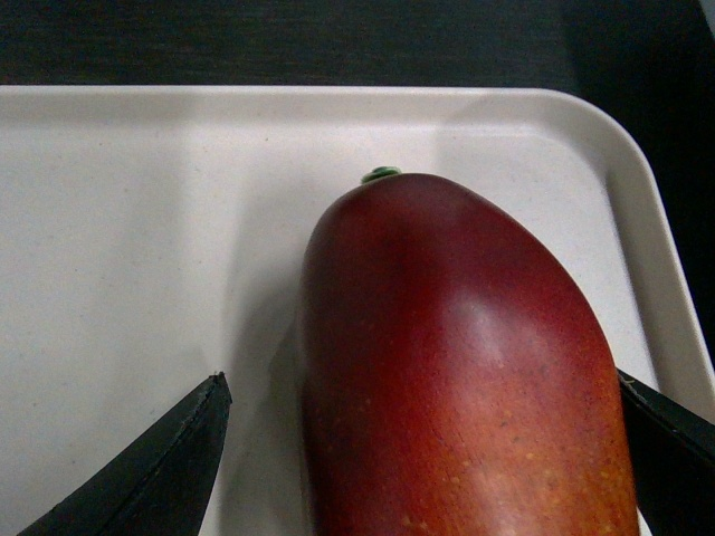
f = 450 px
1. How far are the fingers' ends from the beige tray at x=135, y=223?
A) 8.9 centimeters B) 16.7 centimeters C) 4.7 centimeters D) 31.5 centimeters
A)
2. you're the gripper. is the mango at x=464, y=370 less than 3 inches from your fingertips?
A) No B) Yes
B)
